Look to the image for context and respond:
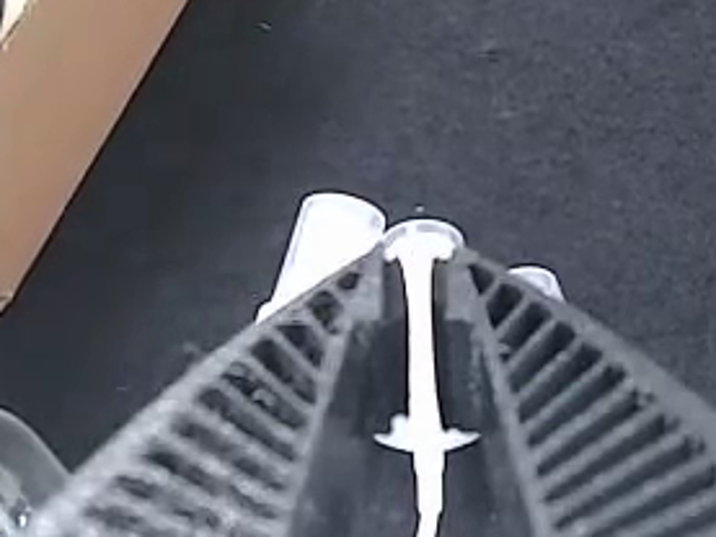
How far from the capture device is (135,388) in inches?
9.56

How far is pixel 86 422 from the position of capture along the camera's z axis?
0.24 m

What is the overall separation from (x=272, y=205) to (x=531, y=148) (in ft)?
0.20

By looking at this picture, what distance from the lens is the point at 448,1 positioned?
29.5 cm

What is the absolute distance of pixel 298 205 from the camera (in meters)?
0.26

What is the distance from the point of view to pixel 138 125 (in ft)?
0.93

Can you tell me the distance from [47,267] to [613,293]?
0.398ft

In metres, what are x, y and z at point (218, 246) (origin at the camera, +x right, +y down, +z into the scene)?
(-0.030, -0.005, 0.261)

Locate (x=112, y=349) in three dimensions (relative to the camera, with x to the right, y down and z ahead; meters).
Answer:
(-0.049, 0.016, 0.249)

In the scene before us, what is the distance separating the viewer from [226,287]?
0.834ft

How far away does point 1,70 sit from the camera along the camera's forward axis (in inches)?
9.38

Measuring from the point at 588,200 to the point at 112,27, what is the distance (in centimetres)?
11.7

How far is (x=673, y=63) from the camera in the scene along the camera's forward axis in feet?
0.89

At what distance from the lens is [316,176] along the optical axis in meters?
0.27

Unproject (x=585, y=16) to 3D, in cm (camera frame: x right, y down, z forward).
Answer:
(5.7, -6.3, 28.6)
